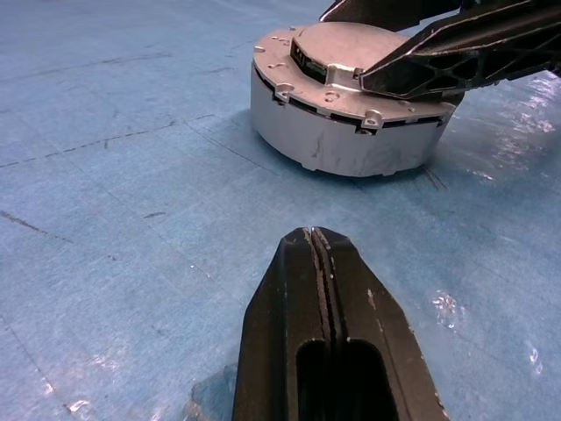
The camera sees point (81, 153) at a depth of 146 millimeters.
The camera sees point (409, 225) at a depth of 139 millimeters.
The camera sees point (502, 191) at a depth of 163 millimeters.
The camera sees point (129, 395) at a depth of 81 millimeters.
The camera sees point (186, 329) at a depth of 94 millimeters.
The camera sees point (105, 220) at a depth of 120 millimeters.
